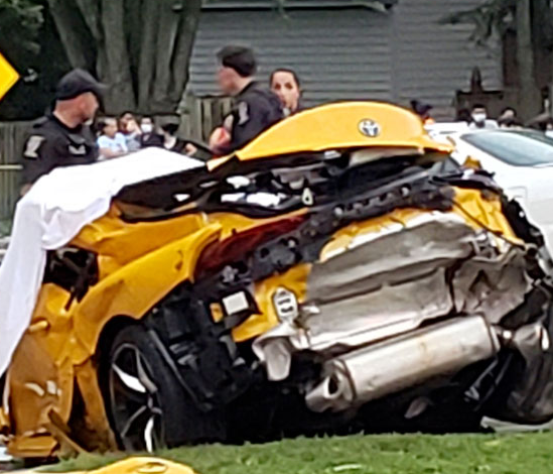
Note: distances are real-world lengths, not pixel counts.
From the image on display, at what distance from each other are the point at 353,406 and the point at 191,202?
43.7 inches

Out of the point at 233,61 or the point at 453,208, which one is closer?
the point at 453,208

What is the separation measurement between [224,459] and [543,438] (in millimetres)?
1472

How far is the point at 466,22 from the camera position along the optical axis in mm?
44160

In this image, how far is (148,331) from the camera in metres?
8.56

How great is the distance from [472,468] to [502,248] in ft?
3.79

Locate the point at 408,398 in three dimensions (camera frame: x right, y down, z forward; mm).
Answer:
(591, 724, 9066)

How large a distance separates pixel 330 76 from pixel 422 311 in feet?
119

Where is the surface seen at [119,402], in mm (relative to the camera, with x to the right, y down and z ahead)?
(-691, 729, 8923)

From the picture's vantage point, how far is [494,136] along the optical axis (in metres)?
15.8

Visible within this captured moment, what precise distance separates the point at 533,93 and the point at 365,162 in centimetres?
3313

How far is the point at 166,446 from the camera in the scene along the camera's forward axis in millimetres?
8677

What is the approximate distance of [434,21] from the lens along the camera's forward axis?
146 ft

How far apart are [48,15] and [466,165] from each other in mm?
39725

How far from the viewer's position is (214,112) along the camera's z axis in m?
40.8

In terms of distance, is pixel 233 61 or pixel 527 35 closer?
pixel 233 61

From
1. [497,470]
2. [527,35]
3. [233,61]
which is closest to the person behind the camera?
[497,470]

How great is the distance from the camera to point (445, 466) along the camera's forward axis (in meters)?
8.13

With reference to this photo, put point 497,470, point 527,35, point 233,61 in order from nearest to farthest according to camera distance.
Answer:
point 497,470 → point 233,61 → point 527,35

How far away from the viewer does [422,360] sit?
861cm

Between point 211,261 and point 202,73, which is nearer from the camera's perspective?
point 211,261

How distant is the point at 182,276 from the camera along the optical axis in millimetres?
8441

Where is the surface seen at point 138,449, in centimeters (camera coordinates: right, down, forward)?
(-60, 93, 888)
